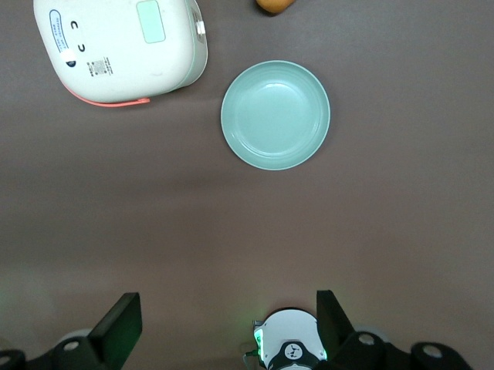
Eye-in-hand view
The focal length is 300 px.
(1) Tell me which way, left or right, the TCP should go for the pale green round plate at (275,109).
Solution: Right
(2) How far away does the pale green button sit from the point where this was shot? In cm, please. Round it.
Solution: 35 centimeters
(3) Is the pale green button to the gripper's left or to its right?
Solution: Left
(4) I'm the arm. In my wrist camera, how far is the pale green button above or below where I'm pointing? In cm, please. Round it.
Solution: Up 22 centimeters
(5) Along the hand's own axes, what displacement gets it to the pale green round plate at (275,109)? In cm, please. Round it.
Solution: Right 5 centimeters, up 14 centimeters and forward 42 centimeters
